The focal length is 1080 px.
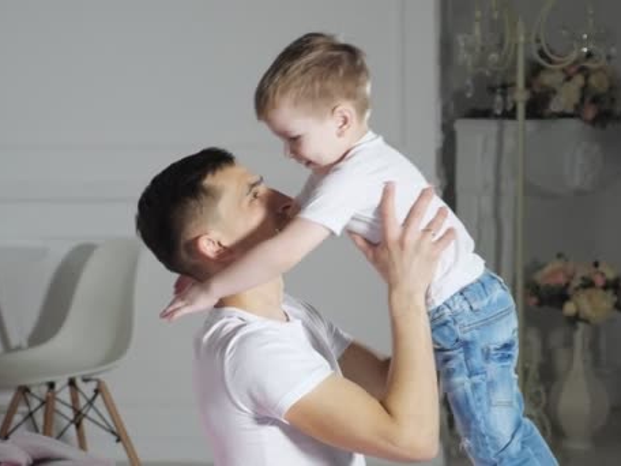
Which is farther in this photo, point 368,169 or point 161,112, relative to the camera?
point 161,112

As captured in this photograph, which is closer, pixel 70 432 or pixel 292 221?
pixel 292 221

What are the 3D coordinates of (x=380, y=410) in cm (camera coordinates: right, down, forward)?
(9, 22, 131)

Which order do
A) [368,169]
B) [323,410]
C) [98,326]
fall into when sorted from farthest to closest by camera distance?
[98,326], [368,169], [323,410]

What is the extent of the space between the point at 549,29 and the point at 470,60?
83 centimetres

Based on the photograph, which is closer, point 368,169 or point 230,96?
point 368,169

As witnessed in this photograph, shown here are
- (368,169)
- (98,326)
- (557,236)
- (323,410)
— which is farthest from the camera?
(557,236)

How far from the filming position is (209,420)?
139cm

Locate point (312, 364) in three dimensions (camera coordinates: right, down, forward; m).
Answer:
(0.00, 0.16, 1.32)

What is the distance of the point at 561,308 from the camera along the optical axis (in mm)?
3866

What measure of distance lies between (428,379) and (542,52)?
122 inches

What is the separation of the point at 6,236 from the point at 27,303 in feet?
0.80

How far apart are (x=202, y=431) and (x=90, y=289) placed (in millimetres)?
654

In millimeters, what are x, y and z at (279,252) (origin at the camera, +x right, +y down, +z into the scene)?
(-41, 26, 1427)

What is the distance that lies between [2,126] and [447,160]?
1.74 m

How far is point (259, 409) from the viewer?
134 cm

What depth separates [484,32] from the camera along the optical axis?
170 inches

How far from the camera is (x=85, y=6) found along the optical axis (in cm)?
366

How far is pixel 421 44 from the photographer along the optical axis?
3.59 m

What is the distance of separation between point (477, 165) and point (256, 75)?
992 mm

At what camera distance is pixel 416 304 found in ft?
4.56

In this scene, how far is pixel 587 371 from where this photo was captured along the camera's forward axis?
12.9 feet

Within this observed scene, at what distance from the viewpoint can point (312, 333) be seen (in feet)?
5.02
